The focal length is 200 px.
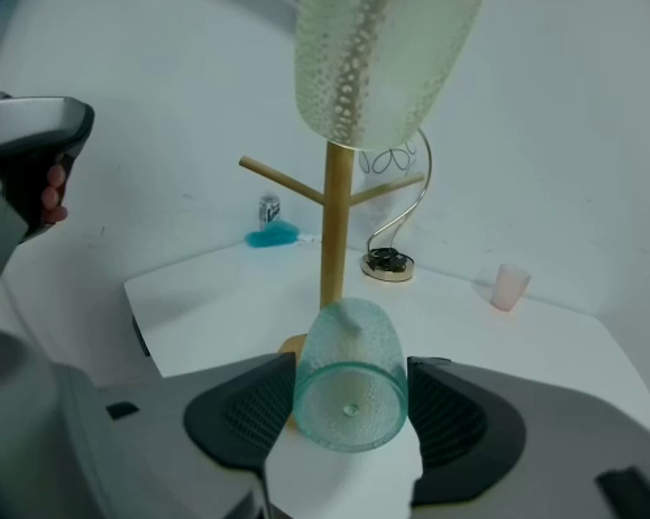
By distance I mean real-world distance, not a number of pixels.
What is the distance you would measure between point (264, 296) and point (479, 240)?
56.2cm

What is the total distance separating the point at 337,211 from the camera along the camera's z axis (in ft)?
0.475

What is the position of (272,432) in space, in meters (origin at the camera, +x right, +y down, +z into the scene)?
(-0.026, 0.078, 0.072)

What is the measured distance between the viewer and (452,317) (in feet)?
1.125

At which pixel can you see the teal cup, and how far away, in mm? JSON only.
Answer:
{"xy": [350, 373], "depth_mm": 75}

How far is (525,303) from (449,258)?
0.821 ft

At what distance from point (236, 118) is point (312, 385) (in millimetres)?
721

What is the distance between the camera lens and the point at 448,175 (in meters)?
0.443

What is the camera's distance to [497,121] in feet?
1.058

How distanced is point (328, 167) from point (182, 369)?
306mm

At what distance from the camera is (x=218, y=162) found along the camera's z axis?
534 mm

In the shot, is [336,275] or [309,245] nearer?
[336,275]

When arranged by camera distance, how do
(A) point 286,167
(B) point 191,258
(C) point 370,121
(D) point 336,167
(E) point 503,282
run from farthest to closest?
(A) point 286,167 > (B) point 191,258 > (E) point 503,282 > (D) point 336,167 > (C) point 370,121

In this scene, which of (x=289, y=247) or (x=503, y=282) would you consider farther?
(x=289, y=247)

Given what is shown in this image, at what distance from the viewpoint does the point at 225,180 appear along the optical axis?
57.1 centimetres

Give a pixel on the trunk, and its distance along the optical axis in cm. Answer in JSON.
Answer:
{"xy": [336, 223], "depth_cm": 14.8}

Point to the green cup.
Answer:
(388, 34)

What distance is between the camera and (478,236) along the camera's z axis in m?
0.442

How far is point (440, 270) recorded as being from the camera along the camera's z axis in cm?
53.0

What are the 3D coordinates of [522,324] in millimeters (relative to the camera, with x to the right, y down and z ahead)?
(431, 145, 298)
